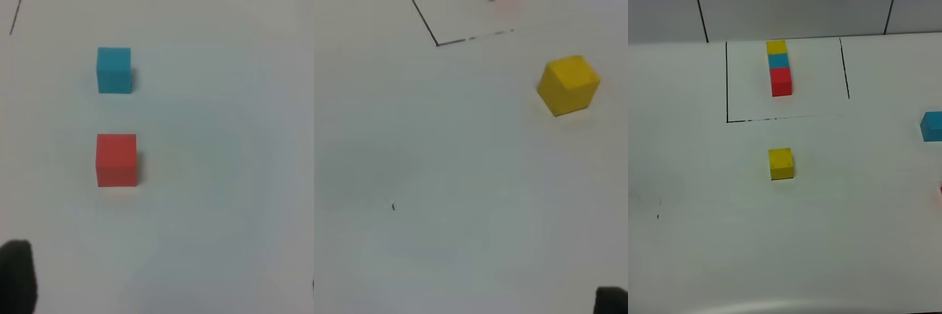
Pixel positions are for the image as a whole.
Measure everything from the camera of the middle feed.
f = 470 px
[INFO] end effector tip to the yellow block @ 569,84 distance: 14.7 inches
